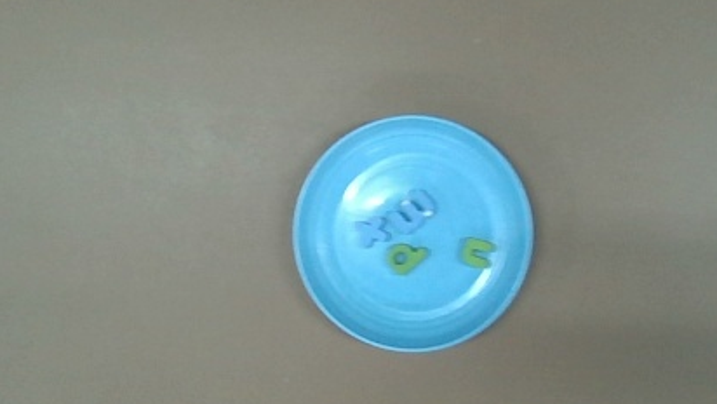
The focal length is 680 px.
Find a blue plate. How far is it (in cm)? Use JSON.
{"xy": [408, 312], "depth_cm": 59.1}
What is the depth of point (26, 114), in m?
0.611
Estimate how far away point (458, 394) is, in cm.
60.1
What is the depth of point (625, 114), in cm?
57.6
